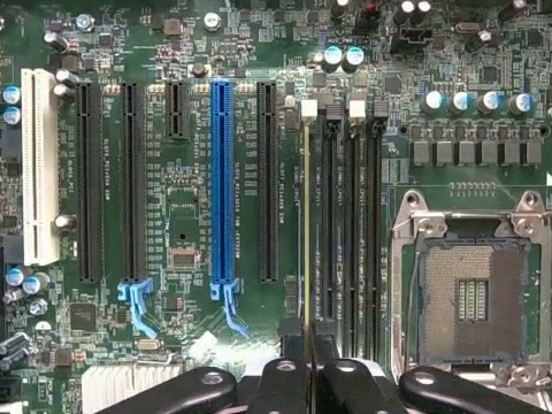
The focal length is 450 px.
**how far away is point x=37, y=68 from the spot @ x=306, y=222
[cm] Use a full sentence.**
The spot @ x=306, y=222 and point x=37, y=68 sit about 14 centimeters from each other.

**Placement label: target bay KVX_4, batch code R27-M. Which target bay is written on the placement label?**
The target bay on the label is KVX_4.

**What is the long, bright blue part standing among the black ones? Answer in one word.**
Slot

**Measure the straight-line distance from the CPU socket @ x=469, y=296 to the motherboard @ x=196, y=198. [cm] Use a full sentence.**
The 3D distance between the CPU socket @ x=469, y=296 and the motherboard @ x=196, y=198 comes to 14 centimeters.

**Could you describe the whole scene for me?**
A green circuit board crowded with electronic parts fills the view. Long white, black and blue slots run up and down the left and middle, and an empty square socket in a metal frame sits on the right. Dark gripper fingers reach in from the bottom, near a row of narrow upright slots.

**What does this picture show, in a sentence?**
It shows a computer motherboard seen from above, with a black gripper reaching in from the bottom edge.

